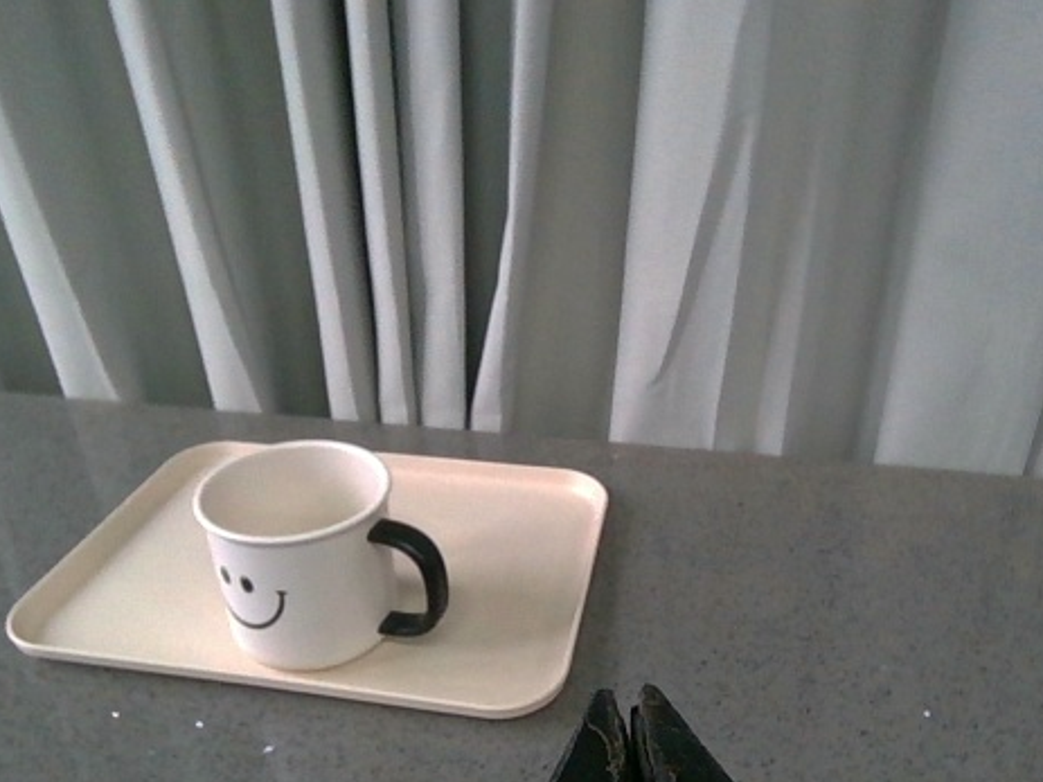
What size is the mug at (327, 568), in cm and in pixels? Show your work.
Actual size ~ 12.0 cm
Endpoints: (286, 445), (357, 657)
Size in the image = sqrt((357 - 286)**2 + (657 - 445)**2) = 224 px
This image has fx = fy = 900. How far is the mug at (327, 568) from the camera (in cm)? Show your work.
Depth = focal length * actual size / size in the image = 900 * 12.0 / 224 = 48.2 cm
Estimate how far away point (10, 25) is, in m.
0.585
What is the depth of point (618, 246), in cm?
60.1
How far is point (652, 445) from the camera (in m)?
0.663
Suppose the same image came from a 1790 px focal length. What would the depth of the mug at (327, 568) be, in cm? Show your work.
Depth = focal length * actual size / size in the image = 1790 * 12.0 / 224 = 95.9 cm
